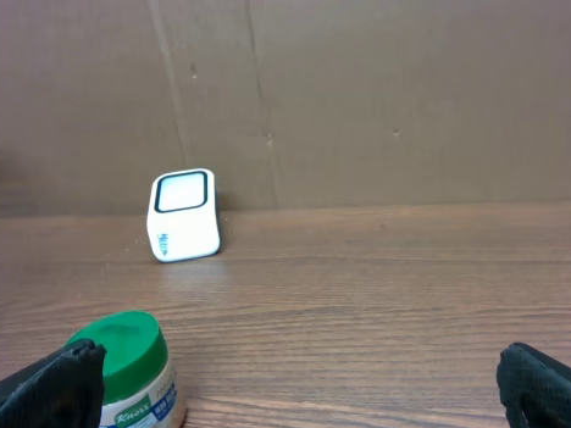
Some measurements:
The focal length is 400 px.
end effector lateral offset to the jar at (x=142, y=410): Left by 11.1 cm
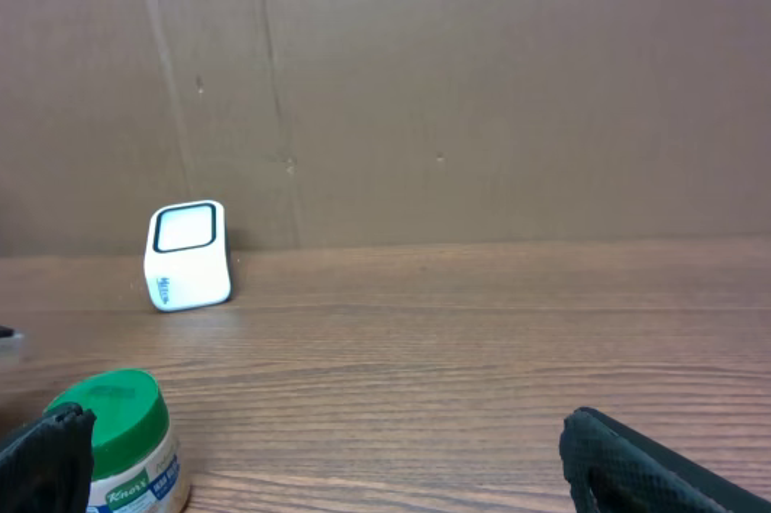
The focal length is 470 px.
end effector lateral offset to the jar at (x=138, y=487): Left by 11.1 cm
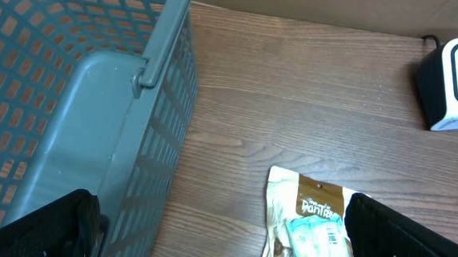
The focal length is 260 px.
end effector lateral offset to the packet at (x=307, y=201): Right by 12.7 cm
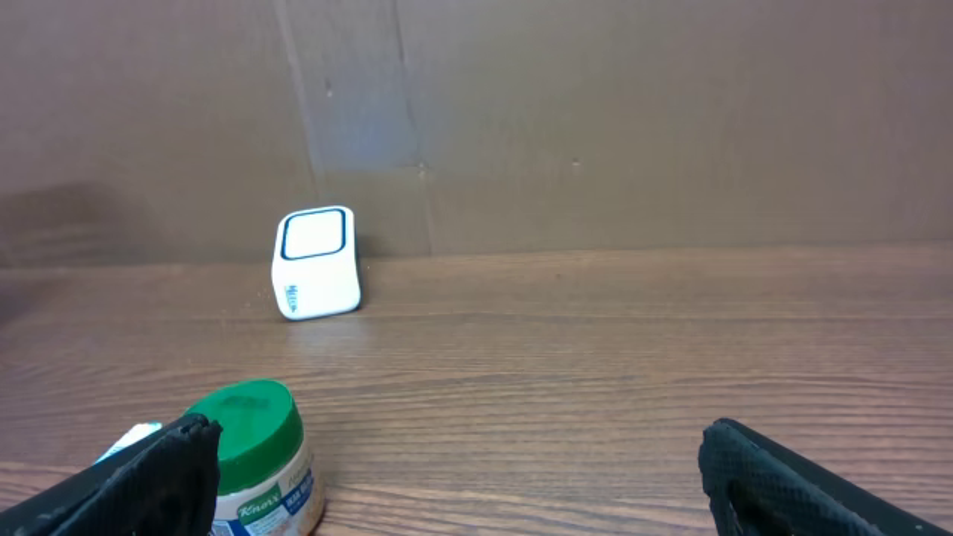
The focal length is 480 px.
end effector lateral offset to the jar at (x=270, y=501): Left by 11.0 cm
